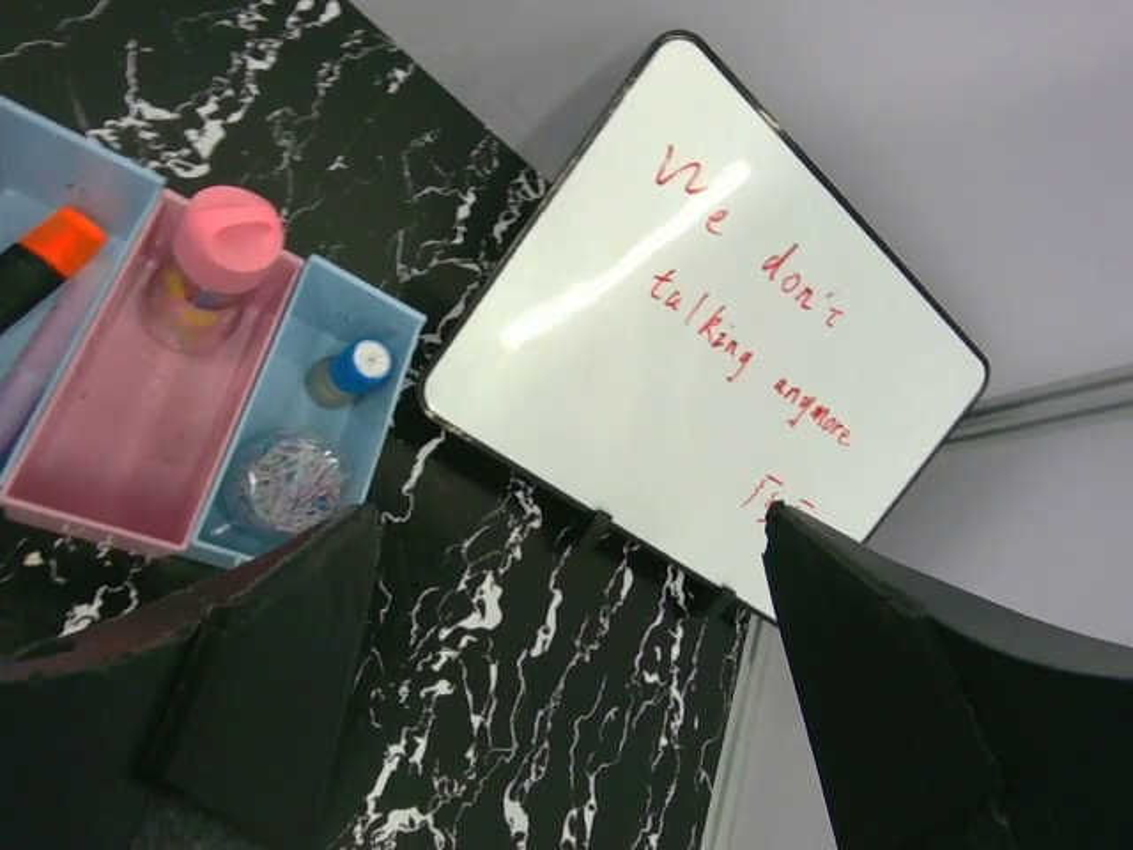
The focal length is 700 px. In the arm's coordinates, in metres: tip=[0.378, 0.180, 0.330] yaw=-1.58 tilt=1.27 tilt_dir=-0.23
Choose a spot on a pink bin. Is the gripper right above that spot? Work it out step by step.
Pink bin: pixel (115, 468)
Where the gripper would land: (247, 614)
Error right in the picture ~ -0.078 m
Error up in the picture ~ 0.072 m
Picture right, in the arm's axes = (cos(yaw), sin(yaw)) = (cos(-1.58), sin(-1.58)) = (-0.009, -1.000)
Picture up, in the arm's axes = (-sin(yaw), cos(yaw)) = (1.000, -0.009)
Move = error right * picture right + error up * picture up = -0.078 * (-0.009, -1.000) + 0.072 * (1.000, -0.009) = (0.073, 0.077) m
Target = tip + move = (0.378, 0.180) + (0.073, 0.077) = (0.451, 0.257) m
Distance to move = sqrt(0.073**2 + 0.077**2) = 0.106 m
Lined up (within 0.02 m)? 0.106 >= 0.02, so no
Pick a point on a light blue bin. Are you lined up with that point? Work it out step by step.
Light blue bin: pixel (337, 309)
Where the gripper would land: (247, 614)
Error right in the picture ~ 0.017 m
Error up in the picture ~ 0.181 m
Picture right, in the arm's axes = (cos(yaw), sin(yaw)) = (cos(-1.58), sin(-1.58)) = (-0.009, -1.000)
Picture up, in the arm's axes = (-sin(yaw), cos(yaw)) = (1.000, -0.009)
Move = error right * picture right + error up * picture up = 0.017 * (-0.009, -1.000) + 0.181 * (1.000, -0.009) = (0.181, -0.019) m
Target = tip + move = (0.378, 0.180) + (0.181, -0.019) = (0.559, 0.161) m
Distance to move = sqrt(0.181**2 + (-0.019)**2) = 0.182 m
Lined up (within 0.02 m)? 0.182 >= 0.02, so no
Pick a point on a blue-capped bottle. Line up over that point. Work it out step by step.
Blue-capped bottle: pixel (344, 376)
Where the gripper would land: (247, 614)
Error right in the picture ~ 0.024 m
Error up in the picture ~ 0.134 m
Picture right, in the arm's axes = (cos(yaw), sin(yaw)) = (cos(-1.58), sin(-1.58)) = (-0.009, -1.000)
Picture up, in the arm's axes = (-sin(yaw), cos(yaw)) = (1.000, -0.009)
Move = error right * picture right + error up * picture up = 0.024 * (-0.009, -1.000) + 0.134 * (1.000, -0.009) = (0.134, -0.025) m
Target = tip + move = (0.378, 0.180) + (0.134, -0.025) = (0.512, 0.155) m
Distance to move = sqrt(0.134**2 + (-0.025)**2) = 0.136 m
Lined up before the move (within 0.02 m)? 0.136 >= 0.02, so no
